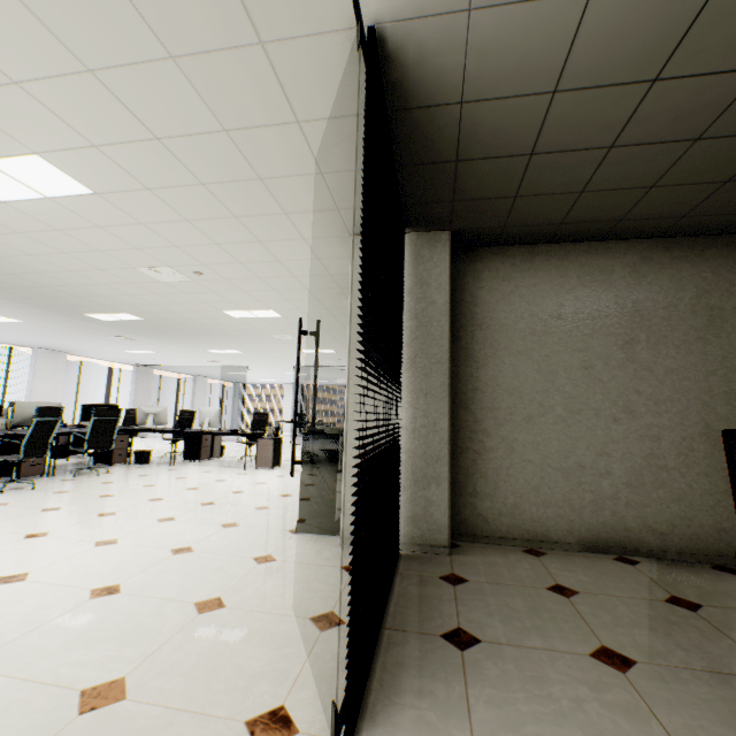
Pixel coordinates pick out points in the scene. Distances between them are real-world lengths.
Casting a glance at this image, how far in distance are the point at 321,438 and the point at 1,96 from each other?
10.8 feet

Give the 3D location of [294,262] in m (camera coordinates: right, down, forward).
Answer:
(-0.89, -1.28, 4.48)

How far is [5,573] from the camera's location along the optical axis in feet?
8.58

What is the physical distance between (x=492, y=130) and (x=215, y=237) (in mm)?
2865

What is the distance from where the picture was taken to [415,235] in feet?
12.0

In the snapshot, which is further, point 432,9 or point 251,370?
point 251,370

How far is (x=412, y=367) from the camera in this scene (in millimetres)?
3496

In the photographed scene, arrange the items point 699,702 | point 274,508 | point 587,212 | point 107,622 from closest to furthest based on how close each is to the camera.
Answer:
point 699,702
point 107,622
point 587,212
point 274,508

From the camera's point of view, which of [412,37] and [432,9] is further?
[412,37]

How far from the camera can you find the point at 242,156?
2.65 metres

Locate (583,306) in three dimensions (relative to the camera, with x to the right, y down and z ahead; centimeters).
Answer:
(215, -61, 368)

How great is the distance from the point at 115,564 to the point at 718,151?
17.1 ft

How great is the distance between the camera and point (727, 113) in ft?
7.07

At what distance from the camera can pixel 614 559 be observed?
322 centimetres

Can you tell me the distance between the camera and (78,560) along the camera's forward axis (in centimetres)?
287

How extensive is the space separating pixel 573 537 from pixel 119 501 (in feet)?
17.2

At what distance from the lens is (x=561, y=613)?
2.29m

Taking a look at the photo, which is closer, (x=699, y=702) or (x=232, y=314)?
(x=699, y=702)

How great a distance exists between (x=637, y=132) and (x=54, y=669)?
14.0 feet

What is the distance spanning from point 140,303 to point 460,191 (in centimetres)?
582

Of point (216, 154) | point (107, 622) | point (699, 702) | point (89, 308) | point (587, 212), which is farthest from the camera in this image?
point (89, 308)

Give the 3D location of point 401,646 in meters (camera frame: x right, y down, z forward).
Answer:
(0.18, 1.45, 1.91)

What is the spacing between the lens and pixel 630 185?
2.84 meters
